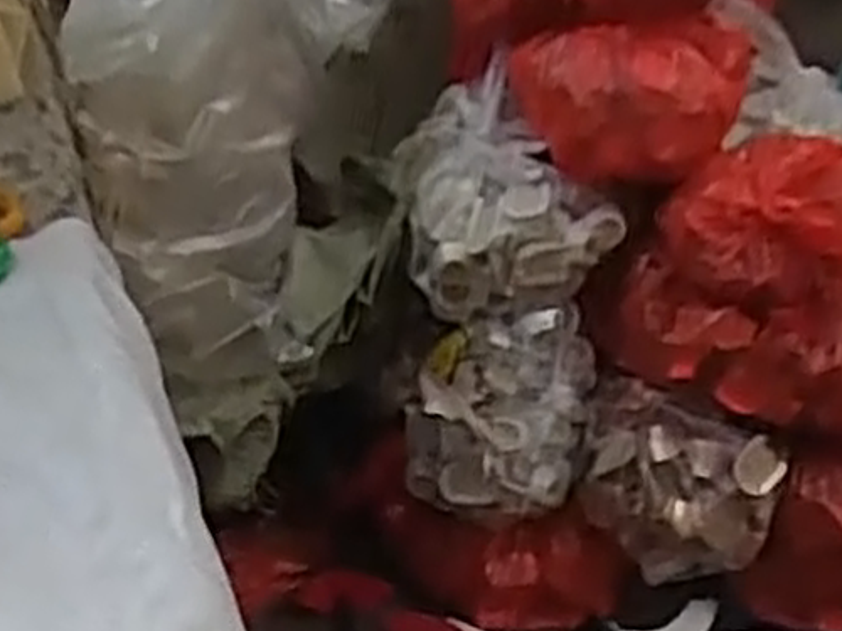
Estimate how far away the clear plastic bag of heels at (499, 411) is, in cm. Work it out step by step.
Endpoints: (501, 319), (503, 518)
True size ≈ 19.5 cm
Apparent size = √((503 − 501)² + (518 − 319)²) = 199 px
Focal length ≈ 1280 px
Depth = focal length × true size / apparent size = 1280 × 19.5 / 199 = 125.4 cm
